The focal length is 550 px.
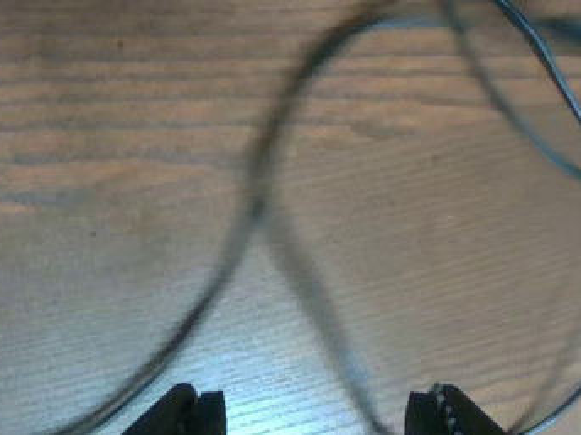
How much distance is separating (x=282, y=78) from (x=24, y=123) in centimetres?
12.9

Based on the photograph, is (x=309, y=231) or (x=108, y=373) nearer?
(x=108, y=373)

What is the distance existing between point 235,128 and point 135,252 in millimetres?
81

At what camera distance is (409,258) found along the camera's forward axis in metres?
0.317

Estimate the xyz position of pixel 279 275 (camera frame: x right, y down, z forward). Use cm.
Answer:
(-0.6, 3.1, 29.6)

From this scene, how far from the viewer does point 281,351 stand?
297 millimetres

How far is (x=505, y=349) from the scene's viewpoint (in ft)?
1.097

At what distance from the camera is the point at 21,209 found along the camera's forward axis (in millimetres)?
263

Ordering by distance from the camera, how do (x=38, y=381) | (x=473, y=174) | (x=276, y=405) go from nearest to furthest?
1. (x=38, y=381)
2. (x=276, y=405)
3. (x=473, y=174)

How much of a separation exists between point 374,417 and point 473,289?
9.7 centimetres

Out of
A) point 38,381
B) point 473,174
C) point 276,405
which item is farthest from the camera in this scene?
point 473,174

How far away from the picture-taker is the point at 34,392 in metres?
0.265

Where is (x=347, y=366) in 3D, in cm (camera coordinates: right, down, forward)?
(3.2, 8.4, 30.7)

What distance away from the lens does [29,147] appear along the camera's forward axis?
10.40 inches

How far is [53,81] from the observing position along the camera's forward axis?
0.875ft

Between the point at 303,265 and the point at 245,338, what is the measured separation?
4.9 cm

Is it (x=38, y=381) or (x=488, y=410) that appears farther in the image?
(x=488, y=410)

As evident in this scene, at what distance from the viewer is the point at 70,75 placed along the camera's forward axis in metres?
0.269

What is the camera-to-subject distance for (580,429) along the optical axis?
351 millimetres

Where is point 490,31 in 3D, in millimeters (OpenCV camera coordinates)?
(123, -114, 330)

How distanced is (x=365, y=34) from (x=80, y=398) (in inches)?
9.58

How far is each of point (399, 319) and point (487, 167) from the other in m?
0.107

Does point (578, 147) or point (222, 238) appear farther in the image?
point (578, 147)
